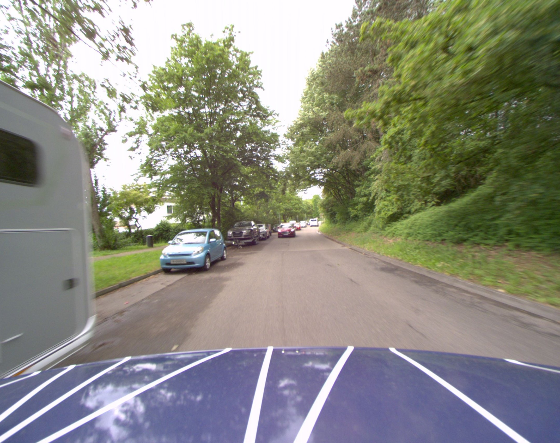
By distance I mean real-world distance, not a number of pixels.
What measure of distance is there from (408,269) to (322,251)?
20.5 feet

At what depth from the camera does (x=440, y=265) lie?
695cm

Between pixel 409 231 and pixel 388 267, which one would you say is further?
pixel 409 231

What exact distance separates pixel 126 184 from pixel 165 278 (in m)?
24.3

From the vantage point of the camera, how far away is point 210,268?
8.99 meters

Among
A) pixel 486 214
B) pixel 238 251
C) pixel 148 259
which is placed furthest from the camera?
pixel 238 251

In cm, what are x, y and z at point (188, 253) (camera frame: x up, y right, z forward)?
(-111, -321, 806)

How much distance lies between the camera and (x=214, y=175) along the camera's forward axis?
16289 mm

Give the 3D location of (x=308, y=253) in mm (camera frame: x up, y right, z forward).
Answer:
(-1761, 1456, 12852)

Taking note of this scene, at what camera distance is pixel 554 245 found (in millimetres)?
5365

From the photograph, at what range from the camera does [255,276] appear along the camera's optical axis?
25.5ft

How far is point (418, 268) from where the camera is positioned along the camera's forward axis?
24.1ft

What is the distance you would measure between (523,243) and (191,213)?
62.8 feet

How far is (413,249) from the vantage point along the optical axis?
8.92 meters

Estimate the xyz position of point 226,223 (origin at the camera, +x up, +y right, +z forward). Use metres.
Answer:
(-0.18, -5.08, 21.70)

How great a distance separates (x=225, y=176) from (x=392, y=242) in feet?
42.2

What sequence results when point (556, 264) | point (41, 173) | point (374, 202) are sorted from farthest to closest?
point (374, 202), point (556, 264), point (41, 173)

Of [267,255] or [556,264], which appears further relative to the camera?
[267,255]

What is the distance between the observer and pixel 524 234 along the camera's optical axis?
18.9 ft

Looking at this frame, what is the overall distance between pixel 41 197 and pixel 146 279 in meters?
6.37

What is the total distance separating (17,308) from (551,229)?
8.71 meters

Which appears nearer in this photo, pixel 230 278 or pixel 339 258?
pixel 230 278

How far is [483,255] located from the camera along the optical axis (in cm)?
665
